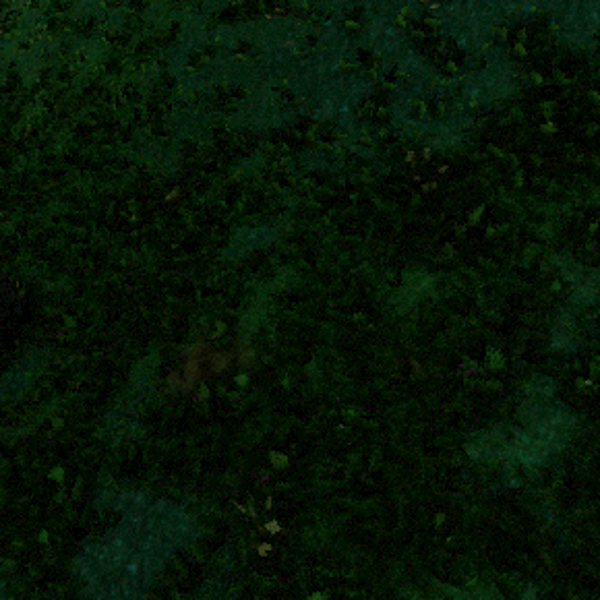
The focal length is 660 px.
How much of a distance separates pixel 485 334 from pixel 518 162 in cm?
281

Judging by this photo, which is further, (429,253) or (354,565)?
(429,253)

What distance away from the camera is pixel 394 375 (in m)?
8.46

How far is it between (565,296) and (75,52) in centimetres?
1313

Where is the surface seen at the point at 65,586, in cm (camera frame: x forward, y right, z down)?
(781, -292, 356)

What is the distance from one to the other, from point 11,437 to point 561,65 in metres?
10.0

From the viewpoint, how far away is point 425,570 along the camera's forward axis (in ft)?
22.8

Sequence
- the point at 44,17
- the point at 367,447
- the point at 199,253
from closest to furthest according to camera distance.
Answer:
the point at 367,447 < the point at 199,253 < the point at 44,17

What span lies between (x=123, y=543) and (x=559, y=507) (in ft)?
16.1

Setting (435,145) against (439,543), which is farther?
(435,145)

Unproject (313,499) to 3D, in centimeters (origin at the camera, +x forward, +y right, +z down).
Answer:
(768, 9, 226)

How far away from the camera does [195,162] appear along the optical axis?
13.0 m

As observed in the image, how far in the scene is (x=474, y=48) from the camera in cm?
1105

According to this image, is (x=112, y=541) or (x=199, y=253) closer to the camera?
(x=112, y=541)

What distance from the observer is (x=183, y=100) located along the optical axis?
45.1ft

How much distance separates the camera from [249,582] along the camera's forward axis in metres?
7.00

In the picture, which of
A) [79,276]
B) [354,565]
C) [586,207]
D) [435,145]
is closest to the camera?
[354,565]

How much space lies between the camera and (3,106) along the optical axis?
660 inches

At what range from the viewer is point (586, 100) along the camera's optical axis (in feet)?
33.1

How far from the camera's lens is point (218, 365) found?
382 inches

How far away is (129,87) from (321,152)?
5624 mm

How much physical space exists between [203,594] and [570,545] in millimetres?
3683

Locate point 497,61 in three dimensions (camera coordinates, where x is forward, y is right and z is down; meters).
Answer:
(10.87, 2.85, -3.63)
